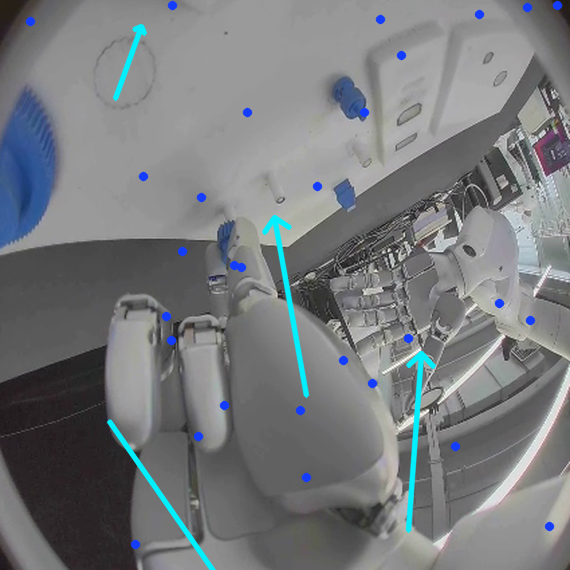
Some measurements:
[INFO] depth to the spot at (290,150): 4 inches
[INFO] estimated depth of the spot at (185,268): 7 inches
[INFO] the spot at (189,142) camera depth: 3 inches
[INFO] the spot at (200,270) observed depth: 8 inches
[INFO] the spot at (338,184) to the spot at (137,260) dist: 8 inches
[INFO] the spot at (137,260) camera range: 5 inches
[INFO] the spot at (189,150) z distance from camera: 3 inches
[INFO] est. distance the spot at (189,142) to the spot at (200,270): 6 inches
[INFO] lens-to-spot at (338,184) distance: 7 inches
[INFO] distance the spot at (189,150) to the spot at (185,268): 5 inches
